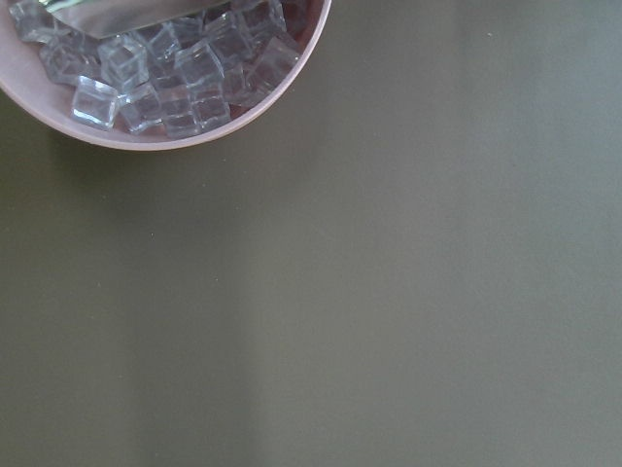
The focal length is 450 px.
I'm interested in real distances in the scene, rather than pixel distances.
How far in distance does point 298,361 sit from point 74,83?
0.241 meters

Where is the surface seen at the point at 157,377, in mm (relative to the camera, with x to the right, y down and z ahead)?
(-116, 109, 337)

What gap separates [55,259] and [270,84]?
20.8 centimetres

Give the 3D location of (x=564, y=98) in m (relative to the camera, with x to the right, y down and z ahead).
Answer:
(0.188, -0.100, 0.335)

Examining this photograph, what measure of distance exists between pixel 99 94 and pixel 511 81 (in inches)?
11.24

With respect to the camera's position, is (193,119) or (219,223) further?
(219,223)

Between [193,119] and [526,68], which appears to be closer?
[193,119]

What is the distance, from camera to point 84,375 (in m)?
0.336

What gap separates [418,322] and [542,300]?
0.315 ft

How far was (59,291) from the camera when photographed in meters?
0.333

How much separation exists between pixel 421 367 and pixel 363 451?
7.8 centimetres

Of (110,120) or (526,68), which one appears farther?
(526,68)

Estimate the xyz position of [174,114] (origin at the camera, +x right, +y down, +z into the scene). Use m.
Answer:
(-0.087, -0.074, 0.283)

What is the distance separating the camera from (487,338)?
1.118 ft

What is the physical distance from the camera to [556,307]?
341 mm

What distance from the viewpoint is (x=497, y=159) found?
0.336 metres

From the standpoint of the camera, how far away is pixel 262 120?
1.089ft

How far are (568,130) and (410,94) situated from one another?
122mm

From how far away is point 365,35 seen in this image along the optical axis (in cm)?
33.1

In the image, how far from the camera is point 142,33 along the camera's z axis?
264mm

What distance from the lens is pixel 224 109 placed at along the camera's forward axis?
0.916 ft
